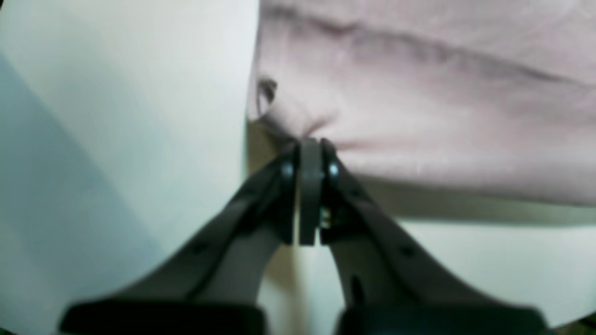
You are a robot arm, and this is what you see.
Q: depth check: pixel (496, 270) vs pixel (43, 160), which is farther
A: pixel (496, 270)
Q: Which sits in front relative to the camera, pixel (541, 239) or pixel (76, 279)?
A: pixel (76, 279)
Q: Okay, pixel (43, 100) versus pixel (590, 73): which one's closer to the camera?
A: pixel (43, 100)
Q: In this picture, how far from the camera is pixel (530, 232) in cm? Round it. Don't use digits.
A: nineteen centimetres
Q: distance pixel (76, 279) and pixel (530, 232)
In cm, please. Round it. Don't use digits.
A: thirty-two centimetres
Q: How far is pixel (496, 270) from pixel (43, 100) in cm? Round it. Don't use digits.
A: thirty-three centimetres
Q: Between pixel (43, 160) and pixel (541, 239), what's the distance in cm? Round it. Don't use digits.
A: thirty-five centimetres
